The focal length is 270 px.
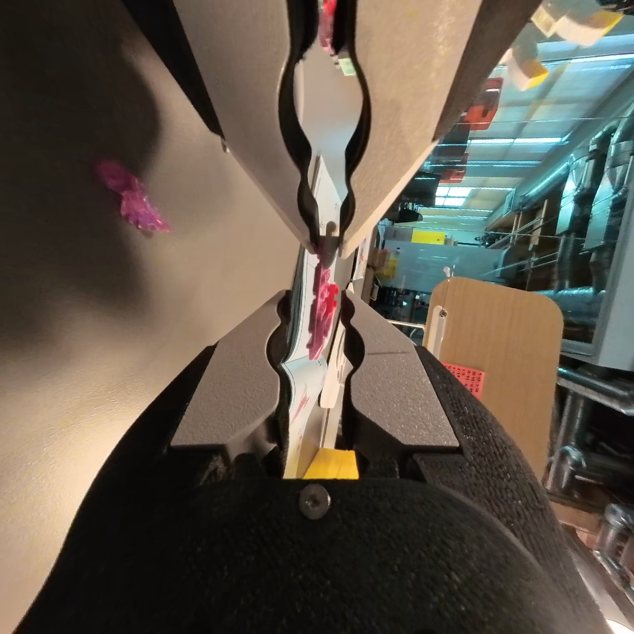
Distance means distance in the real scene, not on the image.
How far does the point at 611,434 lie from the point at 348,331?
411.8 cm

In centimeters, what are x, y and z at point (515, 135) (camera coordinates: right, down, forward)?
(329.8, -301.3, 440.9)

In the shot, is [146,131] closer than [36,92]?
No

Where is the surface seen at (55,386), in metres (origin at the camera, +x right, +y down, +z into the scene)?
(-0.082, 0.022, 0.083)

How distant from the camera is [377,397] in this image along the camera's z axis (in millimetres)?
76

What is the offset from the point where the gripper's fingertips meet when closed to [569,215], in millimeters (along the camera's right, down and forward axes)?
(3377, -1338, 3400)

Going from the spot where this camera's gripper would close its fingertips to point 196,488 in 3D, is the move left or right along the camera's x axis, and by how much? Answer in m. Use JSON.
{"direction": "left", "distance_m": 0.025}

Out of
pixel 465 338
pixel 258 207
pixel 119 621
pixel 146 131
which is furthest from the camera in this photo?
pixel 465 338

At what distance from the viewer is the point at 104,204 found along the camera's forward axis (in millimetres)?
87

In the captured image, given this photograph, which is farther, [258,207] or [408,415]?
[258,207]

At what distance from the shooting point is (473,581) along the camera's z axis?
0.041 m

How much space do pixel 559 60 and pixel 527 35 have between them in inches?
190.33

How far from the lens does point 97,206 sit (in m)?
0.085

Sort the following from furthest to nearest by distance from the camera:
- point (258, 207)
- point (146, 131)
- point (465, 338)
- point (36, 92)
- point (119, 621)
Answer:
1. point (465, 338)
2. point (258, 207)
3. point (146, 131)
4. point (36, 92)
5. point (119, 621)

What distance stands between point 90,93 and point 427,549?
139 mm

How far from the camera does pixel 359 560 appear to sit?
0.043 m

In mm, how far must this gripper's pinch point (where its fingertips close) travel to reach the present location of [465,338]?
407

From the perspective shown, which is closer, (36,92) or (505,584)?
(505,584)

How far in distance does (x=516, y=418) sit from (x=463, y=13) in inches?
21.86

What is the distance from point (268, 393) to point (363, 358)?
0.033 metres

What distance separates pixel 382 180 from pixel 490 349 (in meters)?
0.479

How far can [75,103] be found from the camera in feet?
0.248

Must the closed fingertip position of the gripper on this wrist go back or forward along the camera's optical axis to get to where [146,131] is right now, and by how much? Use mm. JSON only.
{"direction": "back", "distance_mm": 58}

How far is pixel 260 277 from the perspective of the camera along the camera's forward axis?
0.187 metres

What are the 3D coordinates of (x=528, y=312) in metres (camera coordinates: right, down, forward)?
(0.373, -0.008, 0.469)

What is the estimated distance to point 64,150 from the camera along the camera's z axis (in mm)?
75

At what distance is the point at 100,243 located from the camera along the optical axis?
88 millimetres
